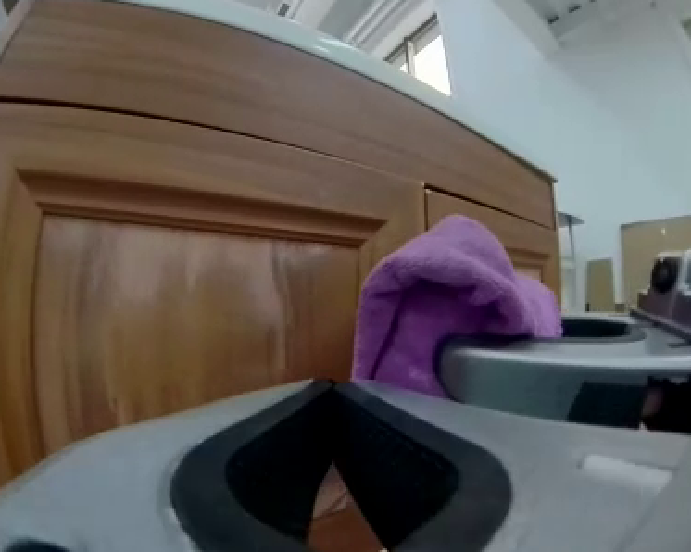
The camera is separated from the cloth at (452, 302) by 10.5 centimeters.
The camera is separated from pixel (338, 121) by 15.8 centimeters.
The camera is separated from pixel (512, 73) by 213.8 centimeters.
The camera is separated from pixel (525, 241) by 28.1 centimeters.
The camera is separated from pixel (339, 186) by 15.8 centimeters.
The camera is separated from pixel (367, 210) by 16.9 centimeters.
